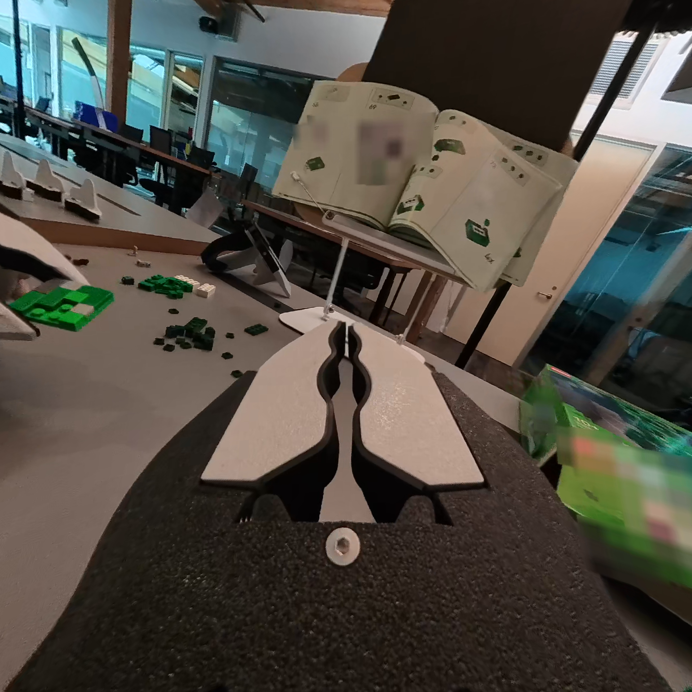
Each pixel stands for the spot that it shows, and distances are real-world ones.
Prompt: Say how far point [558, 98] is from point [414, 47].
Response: 20.1cm

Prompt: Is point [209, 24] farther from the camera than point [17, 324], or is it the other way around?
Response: point [209, 24]

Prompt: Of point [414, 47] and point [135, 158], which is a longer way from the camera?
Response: point [135, 158]

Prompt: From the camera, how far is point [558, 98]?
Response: 37.1cm

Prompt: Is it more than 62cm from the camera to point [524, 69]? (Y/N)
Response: N

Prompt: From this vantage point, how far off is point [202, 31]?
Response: 448.9cm

